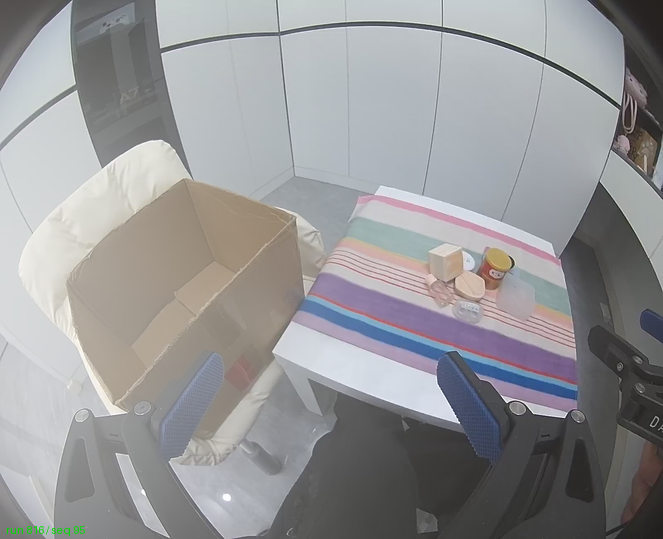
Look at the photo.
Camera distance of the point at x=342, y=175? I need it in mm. 1512
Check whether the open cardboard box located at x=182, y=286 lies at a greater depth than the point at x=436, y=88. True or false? false
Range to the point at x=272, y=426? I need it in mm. 692
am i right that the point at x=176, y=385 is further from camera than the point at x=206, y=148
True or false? false
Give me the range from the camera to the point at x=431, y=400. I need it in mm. 311
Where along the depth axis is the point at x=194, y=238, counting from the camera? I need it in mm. 476
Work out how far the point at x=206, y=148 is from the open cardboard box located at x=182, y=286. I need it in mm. 872
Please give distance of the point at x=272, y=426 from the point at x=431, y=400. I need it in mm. 577
